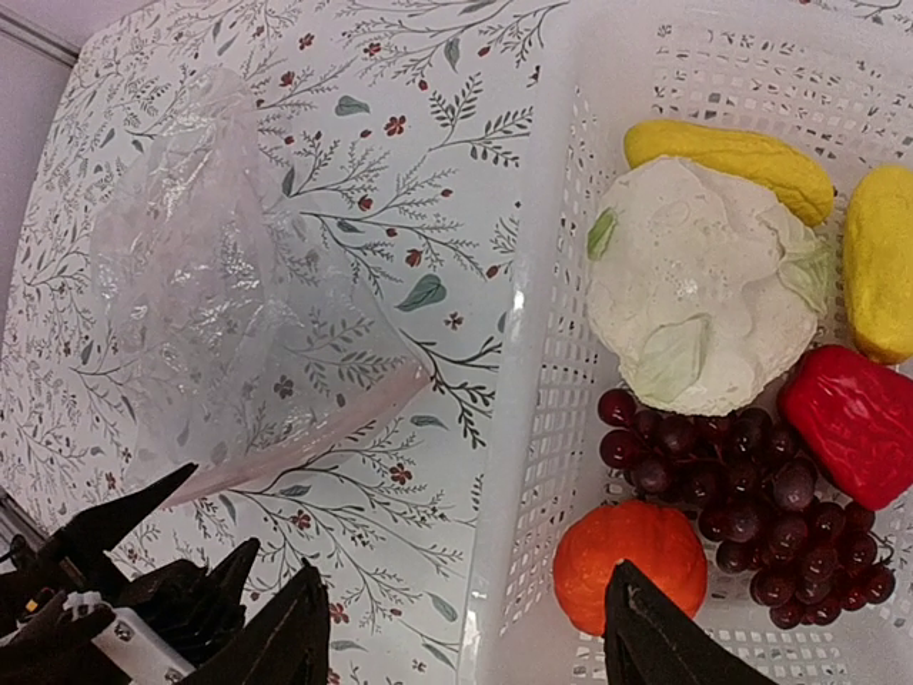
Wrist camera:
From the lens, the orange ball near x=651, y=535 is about 19.3 centimeters away.
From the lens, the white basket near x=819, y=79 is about 17.1 centimeters away.
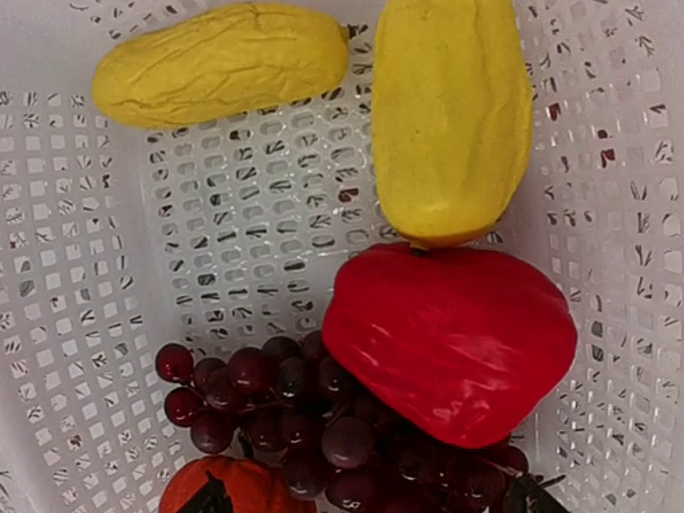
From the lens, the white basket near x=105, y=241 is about 19.9 centimeters away.
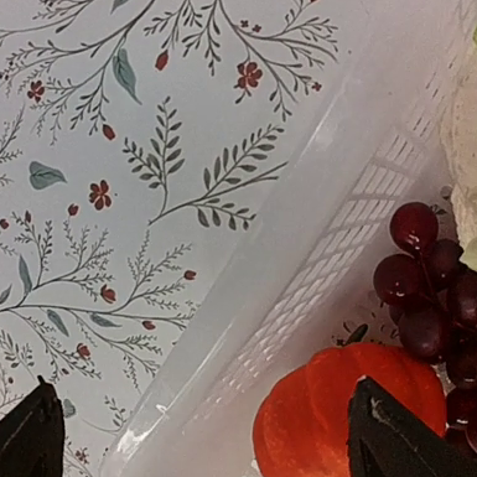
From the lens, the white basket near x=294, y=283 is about 19.8 centimeters away.
